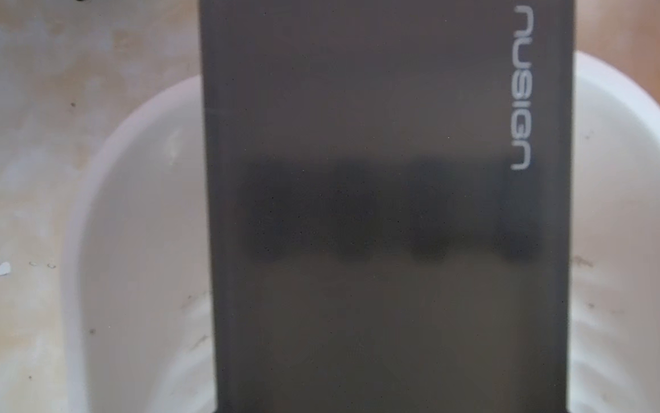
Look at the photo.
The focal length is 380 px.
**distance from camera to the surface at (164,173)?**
12.0 cm

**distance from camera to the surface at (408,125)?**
7.0 cm

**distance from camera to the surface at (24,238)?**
18.4 cm

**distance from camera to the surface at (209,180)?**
7.6 cm

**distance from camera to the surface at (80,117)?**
18.0 cm

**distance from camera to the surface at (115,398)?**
11.7 cm

